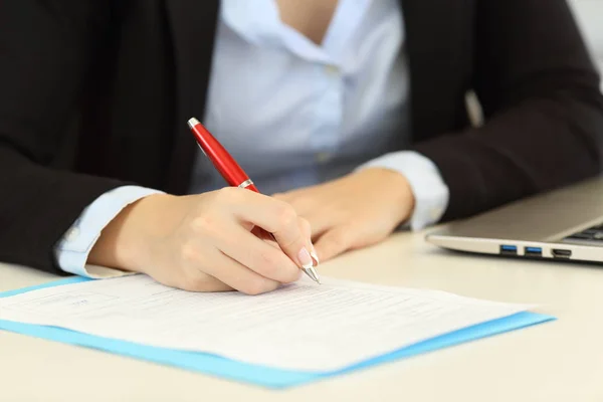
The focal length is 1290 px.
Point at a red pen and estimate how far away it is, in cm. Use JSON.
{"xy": [230, 168], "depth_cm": 80.9}
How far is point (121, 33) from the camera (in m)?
1.080
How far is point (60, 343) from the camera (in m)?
0.673
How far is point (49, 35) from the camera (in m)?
0.977
